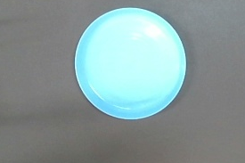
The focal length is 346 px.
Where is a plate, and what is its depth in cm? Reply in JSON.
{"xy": [131, 64], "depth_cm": 59.0}
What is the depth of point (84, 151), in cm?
61.8
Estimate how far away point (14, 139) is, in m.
0.616
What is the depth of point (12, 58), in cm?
59.1
